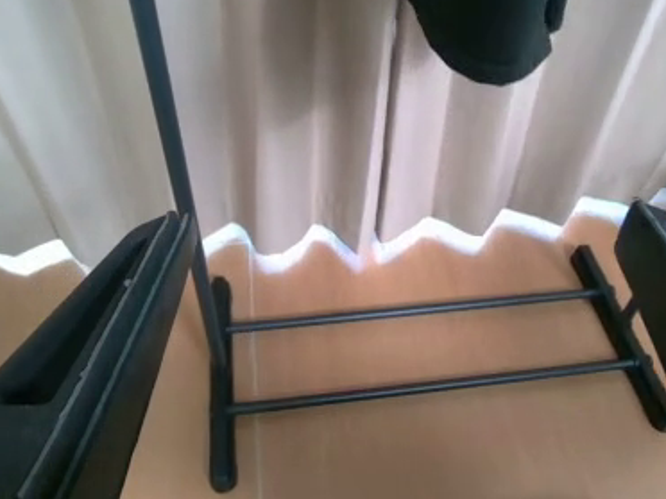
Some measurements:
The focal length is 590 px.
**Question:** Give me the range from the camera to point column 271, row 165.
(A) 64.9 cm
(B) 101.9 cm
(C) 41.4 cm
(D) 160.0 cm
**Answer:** B

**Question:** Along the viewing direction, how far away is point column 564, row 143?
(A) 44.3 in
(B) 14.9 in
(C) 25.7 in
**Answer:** A

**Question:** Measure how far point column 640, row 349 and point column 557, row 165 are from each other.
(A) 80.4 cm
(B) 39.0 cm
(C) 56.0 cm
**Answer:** B

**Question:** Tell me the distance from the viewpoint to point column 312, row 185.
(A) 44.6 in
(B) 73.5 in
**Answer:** A

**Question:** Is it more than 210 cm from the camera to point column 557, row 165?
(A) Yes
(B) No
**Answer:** B

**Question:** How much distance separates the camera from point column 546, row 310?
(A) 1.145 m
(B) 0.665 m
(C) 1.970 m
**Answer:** A

